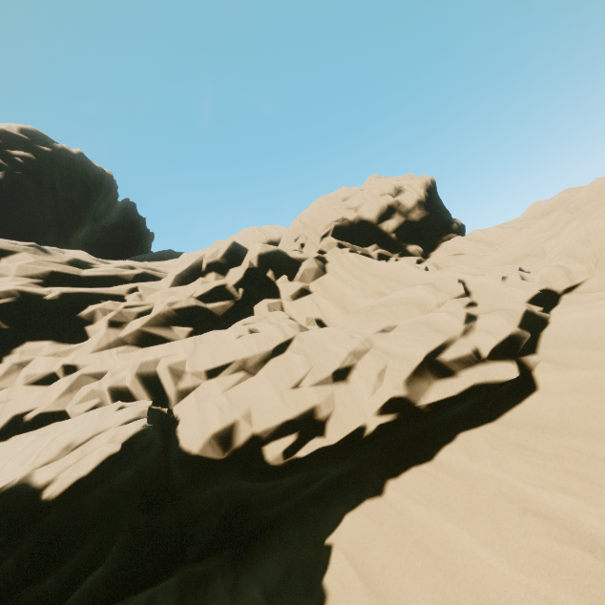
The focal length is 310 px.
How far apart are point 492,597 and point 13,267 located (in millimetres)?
21798

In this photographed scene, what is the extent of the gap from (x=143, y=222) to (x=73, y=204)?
14.5 metres

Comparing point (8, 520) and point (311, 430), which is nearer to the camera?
point (8, 520)

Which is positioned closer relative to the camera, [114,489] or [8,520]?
[8,520]

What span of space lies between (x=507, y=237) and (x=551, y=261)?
11.1 m

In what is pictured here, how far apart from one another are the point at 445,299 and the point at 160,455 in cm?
1020

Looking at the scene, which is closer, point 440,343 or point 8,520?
point 8,520

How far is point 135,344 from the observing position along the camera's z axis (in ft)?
46.0

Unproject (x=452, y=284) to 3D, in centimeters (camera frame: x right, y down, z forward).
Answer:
(529, -62, 1074)

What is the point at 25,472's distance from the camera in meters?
6.10

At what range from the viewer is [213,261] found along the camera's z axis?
1678 cm

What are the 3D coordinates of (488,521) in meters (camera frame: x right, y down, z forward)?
(3.41, 4.01, 5.60)

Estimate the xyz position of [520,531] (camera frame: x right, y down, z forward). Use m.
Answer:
(3.66, 3.84, 5.12)

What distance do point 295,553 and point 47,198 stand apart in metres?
46.8

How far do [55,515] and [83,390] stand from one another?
646 cm

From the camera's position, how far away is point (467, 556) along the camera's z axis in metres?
5.41

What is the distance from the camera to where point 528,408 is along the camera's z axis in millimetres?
7013

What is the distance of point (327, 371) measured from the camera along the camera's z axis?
27.8ft

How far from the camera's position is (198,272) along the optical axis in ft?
55.2

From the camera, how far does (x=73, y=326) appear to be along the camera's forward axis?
14.4 metres

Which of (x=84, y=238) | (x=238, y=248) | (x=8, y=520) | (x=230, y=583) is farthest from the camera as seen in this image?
(x=84, y=238)

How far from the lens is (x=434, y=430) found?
8155mm

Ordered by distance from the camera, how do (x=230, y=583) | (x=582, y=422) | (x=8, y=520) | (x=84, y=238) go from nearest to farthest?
1. (x=8, y=520)
2. (x=582, y=422)
3. (x=230, y=583)
4. (x=84, y=238)
